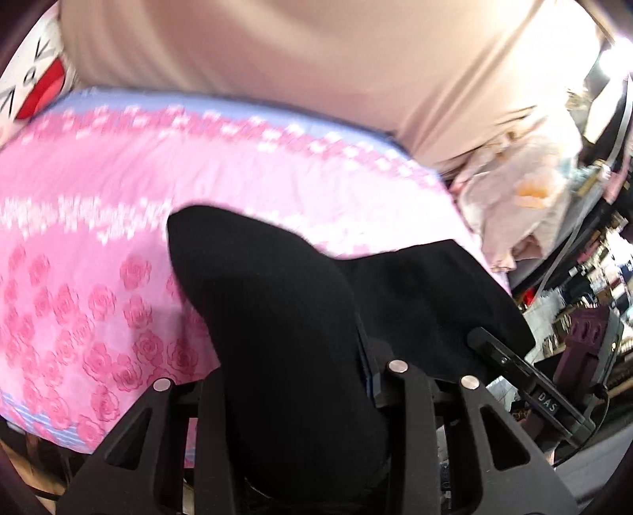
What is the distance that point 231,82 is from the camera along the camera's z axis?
15.99 inches

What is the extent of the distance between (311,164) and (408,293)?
324mm

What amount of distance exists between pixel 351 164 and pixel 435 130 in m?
0.312

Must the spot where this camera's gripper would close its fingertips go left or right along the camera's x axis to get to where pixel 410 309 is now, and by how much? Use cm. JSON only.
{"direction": "right", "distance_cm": 7.9}

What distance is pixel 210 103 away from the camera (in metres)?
0.434

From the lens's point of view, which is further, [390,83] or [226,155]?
[390,83]

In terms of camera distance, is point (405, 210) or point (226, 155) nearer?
point (226, 155)

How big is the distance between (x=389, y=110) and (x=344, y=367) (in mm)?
625

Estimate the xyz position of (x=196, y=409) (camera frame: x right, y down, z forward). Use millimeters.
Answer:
(-40, 50, 62)

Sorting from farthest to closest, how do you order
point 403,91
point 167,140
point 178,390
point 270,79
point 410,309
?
point 403,91, point 270,79, point 167,140, point 410,309, point 178,390

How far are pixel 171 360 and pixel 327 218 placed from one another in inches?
10.99

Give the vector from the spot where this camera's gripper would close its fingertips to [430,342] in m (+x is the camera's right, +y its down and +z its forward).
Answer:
(0.089, 0.030, 0.036)

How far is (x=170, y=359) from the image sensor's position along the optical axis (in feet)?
0.559

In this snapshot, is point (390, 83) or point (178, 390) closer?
point (178, 390)

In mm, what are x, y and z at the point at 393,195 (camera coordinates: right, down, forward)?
(170, -139, 500)

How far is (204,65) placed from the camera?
1.134 ft

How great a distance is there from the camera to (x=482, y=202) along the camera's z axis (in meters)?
0.602

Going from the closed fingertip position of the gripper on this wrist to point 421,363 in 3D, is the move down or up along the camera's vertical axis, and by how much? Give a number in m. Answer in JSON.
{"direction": "down", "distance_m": 0.042}

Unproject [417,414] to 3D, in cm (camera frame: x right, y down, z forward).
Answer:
(2.8, 4.3, 5.3)

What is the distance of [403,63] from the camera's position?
37.1 cm

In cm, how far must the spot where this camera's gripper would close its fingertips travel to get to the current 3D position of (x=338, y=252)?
20.5

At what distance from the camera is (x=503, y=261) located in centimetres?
60.6

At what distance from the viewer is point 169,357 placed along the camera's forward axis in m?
0.171

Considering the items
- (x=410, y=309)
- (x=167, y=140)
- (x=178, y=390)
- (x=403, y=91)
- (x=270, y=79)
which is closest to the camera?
(x=178, y=390)

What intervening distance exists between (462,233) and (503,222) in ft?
0.575

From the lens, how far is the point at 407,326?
176mm

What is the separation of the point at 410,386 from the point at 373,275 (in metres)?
0.157
